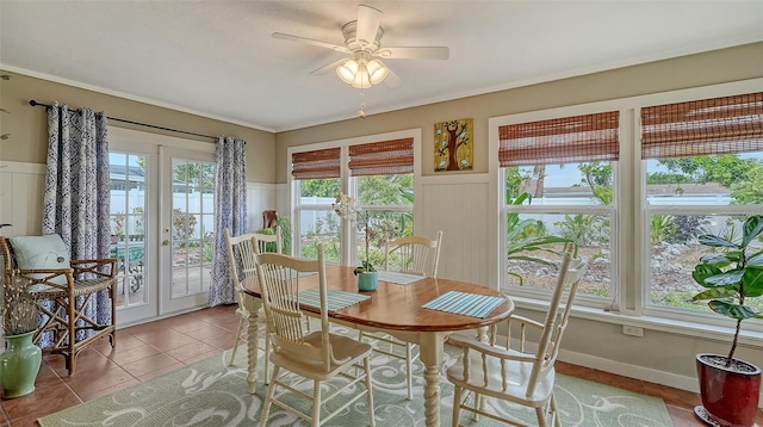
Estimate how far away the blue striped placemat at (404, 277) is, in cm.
260.4
